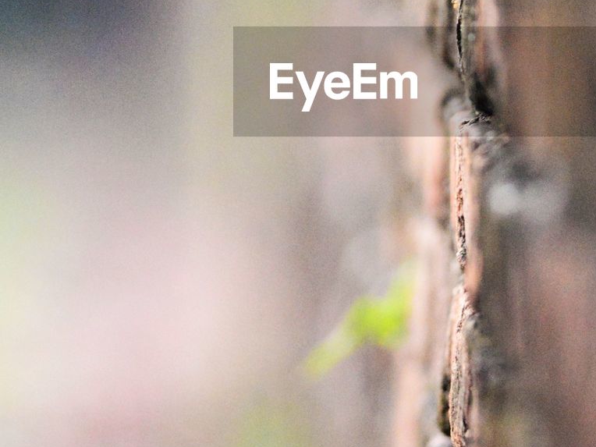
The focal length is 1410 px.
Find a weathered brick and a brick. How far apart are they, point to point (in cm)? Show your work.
Weathered brick: pixel (470, 192), depth ≈ 49.3 cm
Brick: pixel (478, 16), depth ≈ 48.3 cm
Difference across the image ≈ 6.1 cm
Depth difference = 49.3 − 48.3 = 1.0 cm
Total distance = √(difference across the image² + depth difference²) = √(6.1² + 1.0²) = 6.2 cm
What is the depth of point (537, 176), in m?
0.452
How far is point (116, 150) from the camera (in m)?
0.736
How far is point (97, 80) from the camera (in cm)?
72.9
